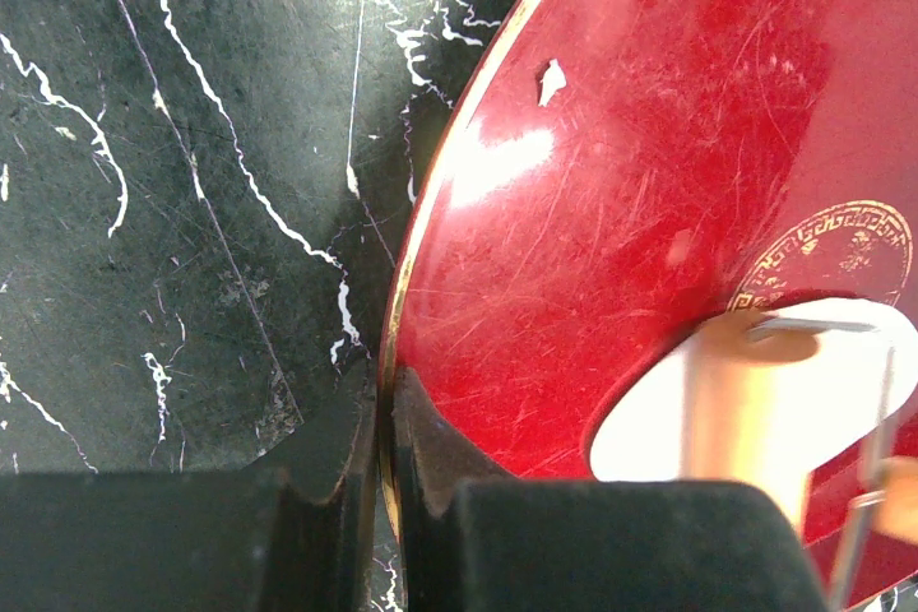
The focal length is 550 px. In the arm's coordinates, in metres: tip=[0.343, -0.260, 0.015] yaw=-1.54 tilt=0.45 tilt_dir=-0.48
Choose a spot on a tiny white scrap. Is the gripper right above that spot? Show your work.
Tiny white scrap: pixel (555, 82)
Spot straight below the gripper: (383, 374)
Offset right in the image: about 0.039 m
Offset up in the image: about 0.074 m
Image right, in the arm's axes = (cos(yaw), sin(yaw)) = (cos(-1.54), sin(-1.54)) = (0.031, -1.000)
Image up, in the arm's axes = (-sin(yaw), cos(yaw)) = (1.000, 0.031)
Move = offset right * image right + offset up * image up = 0.039 * (0.031, -1.000) + 0.074 * (1.000, 0.031) = (0.075, -0.037) m
Goal = tip + move = (0.343, -0.260) + (0.075, -0.037) = (0.418, -0.297) m
Length of the move = sqrt(0.075^2 + (-0.037)^2) = 0.084 m
Lined up (within 0.02 m)? 0.084 >= 0.02, so no
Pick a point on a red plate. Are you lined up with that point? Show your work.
Red plate: pixel (715, 181)
Spot straight below the gripper: (383, 374)
Offset right in the image: about 0.091 m
Offset up in the image: about 0.048 m
Image right, in the arm's axes = (cos(yaw), sin(yaw)) = (cos(-1.54), sin(-1.54)) = (0.031, -1.000)
Image up, in the arm's axes = (-sin(yaw), cos(yaw)) = (1.000, 0.031)
Move = offset right * image right + offset up * image up = 0.091 * (0.031, -1.000) + 0.048 * (1.000, 0.031) = (0.051, -0.090) m
Goal = tip + move = (0.343, -0.260) + (0.051, -0.090) = (0.394, -0.350) m
Length of the move = sqrt(0.051^2 + (-0.090)^2) = 0.103 m
Lined up (within 0.02 m)? 0.103 >= 0.02, so no
